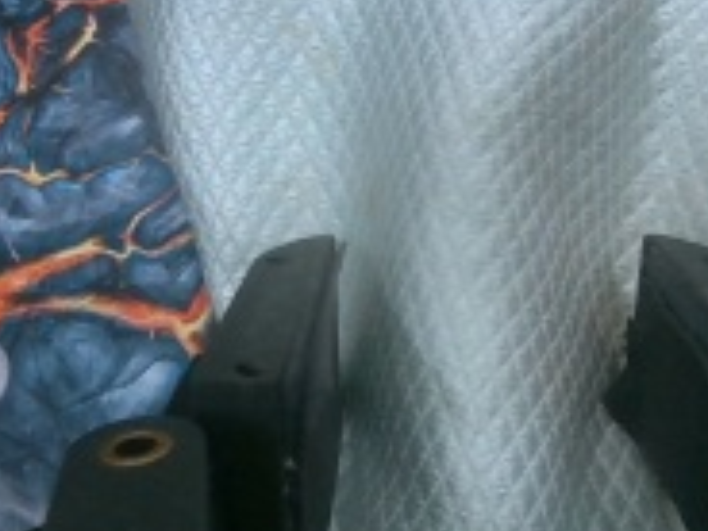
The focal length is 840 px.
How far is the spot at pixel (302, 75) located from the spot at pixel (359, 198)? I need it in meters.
About 0.019 m, straight-line.
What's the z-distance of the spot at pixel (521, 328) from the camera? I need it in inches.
3.4 in or so.
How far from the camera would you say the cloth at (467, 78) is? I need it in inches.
About 3.5 in from the camera.
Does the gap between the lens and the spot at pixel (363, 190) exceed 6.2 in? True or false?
False
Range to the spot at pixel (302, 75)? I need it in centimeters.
Somewhere near 10.5 cm.
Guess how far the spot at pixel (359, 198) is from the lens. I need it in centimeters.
It's roughly 9.8 cm from the lens.
